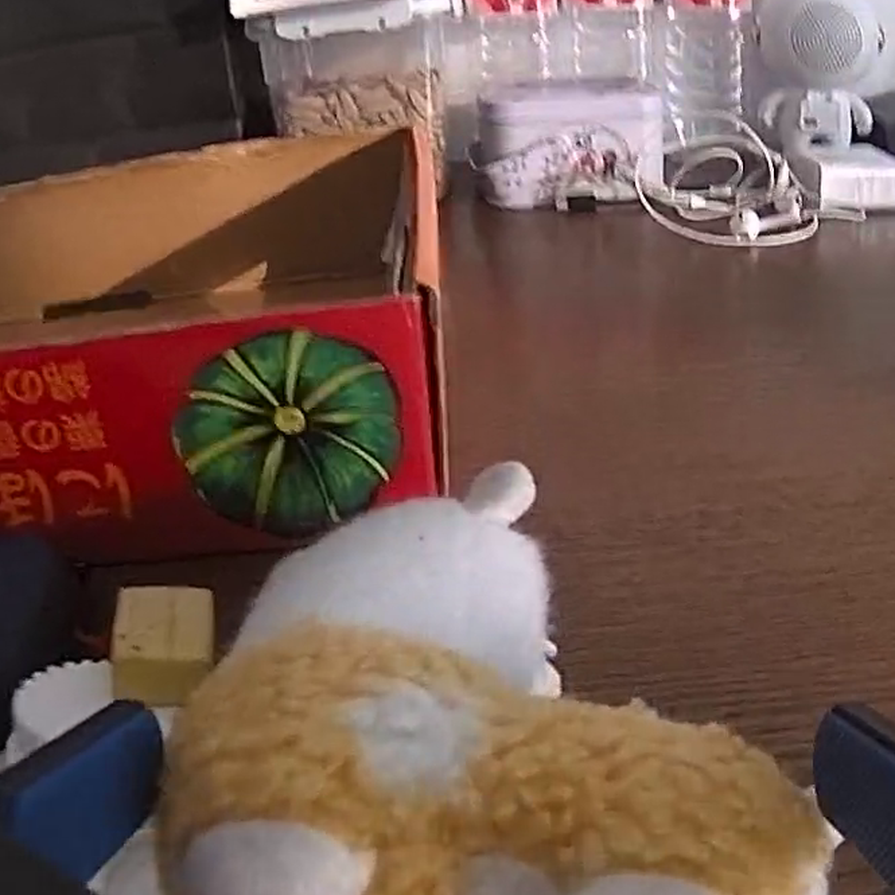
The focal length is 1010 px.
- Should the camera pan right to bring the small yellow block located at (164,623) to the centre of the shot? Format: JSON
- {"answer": "no"}
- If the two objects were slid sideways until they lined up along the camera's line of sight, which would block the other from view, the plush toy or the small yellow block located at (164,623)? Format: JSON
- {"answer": "the plush toy"}
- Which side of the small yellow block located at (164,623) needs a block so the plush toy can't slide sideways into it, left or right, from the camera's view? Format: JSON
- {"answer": "right"}
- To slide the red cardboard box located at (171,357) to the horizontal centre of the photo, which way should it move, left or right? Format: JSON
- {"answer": "right"}
